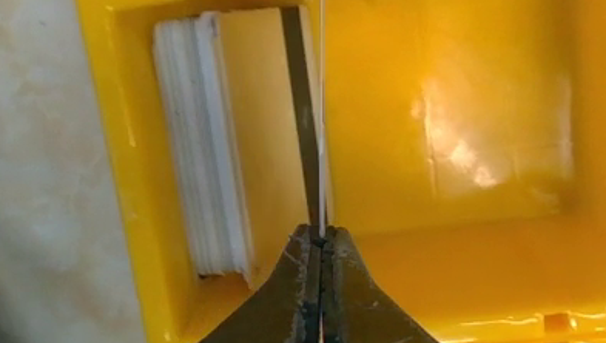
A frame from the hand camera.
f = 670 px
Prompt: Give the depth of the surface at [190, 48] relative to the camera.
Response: Around 8.1 inches

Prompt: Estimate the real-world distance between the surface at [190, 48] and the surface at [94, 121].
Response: Around 3.4 inches

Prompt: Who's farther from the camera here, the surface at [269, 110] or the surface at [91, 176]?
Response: The surface at [91, 176]

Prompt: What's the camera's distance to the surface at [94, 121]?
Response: Around 10.8 inches

